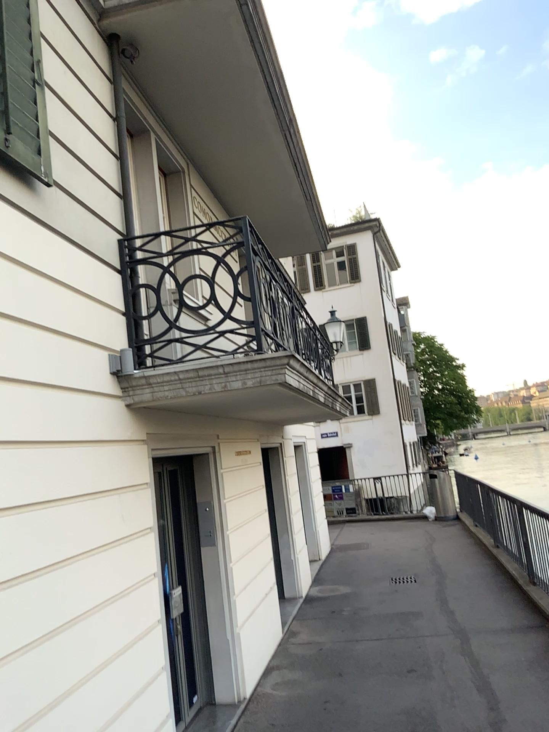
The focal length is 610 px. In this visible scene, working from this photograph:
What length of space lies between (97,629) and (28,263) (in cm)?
179

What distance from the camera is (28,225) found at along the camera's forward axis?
289 cm

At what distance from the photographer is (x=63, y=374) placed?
9.91 ft

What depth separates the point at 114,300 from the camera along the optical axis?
377cm

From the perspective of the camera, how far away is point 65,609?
108 inches

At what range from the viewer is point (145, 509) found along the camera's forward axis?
148 inches

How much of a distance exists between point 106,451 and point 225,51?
308cm

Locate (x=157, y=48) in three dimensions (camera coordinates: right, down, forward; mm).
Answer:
(-875, -2331, 4512)

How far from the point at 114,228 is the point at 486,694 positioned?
4426mm

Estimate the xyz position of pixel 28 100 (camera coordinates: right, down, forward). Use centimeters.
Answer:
(-113, -120, 278)

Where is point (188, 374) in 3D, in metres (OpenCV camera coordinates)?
(-0.51, 0.06, 3.61)

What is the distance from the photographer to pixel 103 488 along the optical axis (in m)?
3.25

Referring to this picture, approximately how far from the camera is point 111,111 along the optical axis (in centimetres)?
414

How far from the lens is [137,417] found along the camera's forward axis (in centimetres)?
391

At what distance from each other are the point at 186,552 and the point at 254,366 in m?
2.16

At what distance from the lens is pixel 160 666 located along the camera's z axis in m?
3.70
